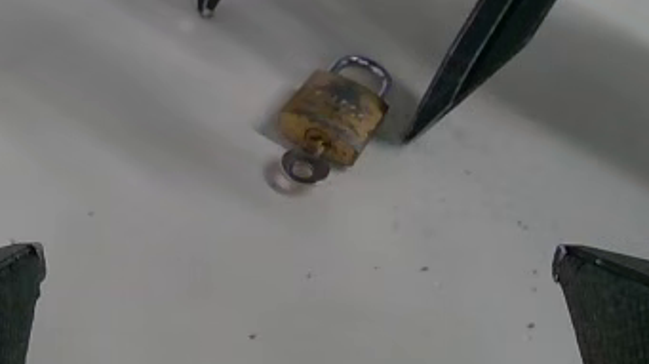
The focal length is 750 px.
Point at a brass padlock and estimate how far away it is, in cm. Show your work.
Location: (332, 119)
Opposite edges: (294, 94), (366, 143)
Apparent size = √((366 - 294)² + (143 - 94)²) = 87 px
Physical size ≈ 2.4 cm
Depth = focal length × physical size / apparent size = 750 × 2.4 / 87 = 20.7 cm
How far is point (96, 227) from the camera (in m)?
0.169
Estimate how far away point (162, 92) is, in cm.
20.3
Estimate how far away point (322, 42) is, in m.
0.227
